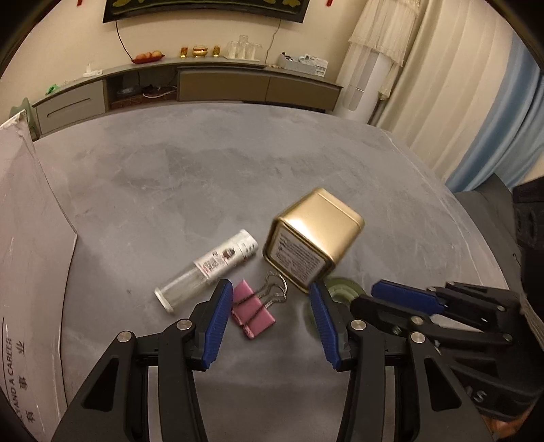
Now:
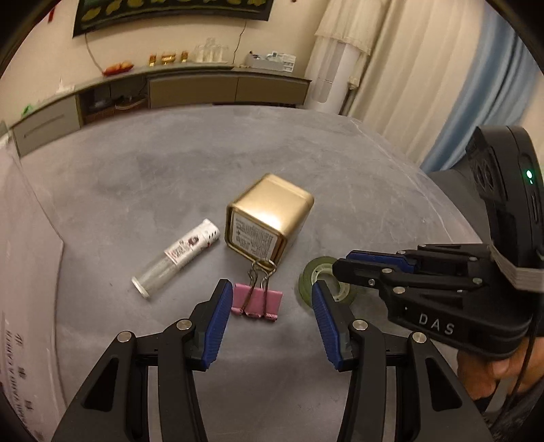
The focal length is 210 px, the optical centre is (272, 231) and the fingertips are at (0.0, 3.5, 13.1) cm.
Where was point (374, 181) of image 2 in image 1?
[409, 201]
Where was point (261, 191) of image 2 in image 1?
[311, 207]
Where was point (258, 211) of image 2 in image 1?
[306, 229]
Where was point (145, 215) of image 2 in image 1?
[172, 216]
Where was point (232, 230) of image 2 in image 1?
[273, 244]
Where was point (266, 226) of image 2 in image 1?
[314, 247]
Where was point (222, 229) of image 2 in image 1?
[262, 242]
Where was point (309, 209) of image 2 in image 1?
[358, 233]
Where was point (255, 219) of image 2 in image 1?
[303, 237]
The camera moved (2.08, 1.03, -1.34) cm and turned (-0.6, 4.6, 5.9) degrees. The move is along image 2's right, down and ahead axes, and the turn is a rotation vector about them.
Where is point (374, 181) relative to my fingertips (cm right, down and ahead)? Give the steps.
In image 1: (409, 201)
Lens distortion: too large to triangulate
Depth by eye ≈ 30.4 cm
Right of the camera ≈ 16.6 cm
Down from the camera ≈ -8.1 cm
From the fingertips = (right, down, depth) − fingertips = (16.6, -8.1, 30.4) − (0.0, 3.5, 13.1) = (16.6, -11.6, 17.3) cm
Is that point where the fingertips would close? no
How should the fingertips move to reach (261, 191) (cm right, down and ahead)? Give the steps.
In image 1: (311, 207)
Lens distortion: small
Corrected for the turn = (311, 207) rotated by (0.6, -4.6, -5.9) degrees = (291, 202)
Disparity in x = 291 − 261 = 30 px
Pixels from centre = 291 − 272 = 19 px
Depth = (focal length × move right − pixels from centre × move ahead) ÷ disparity = (210 × 2.08 − 19 × (-1.34)) ÷ 30 = (436.8 − (-25.46)) ÷ 30 = 462.26 ÷ 30 = 15.4 cm
Right of the camera = (x − centre x) × depth ÷ focal length = (261 − 272) × 15.4 ÷ 210 = -0.8 cm
Down from the camera = (y − centre y) × depth ÷ focal length = (191 − 231) × 15.4 ÷ 210 = -2.9 cm
From the fingertips = (right, down, depth) − fingertips = (-0.8, -2.9, 15.4) − (0.0, 3.5, 13.1) = (-0.8, -6.4, 2.3) cm
Is that point where the fingertips would close? no
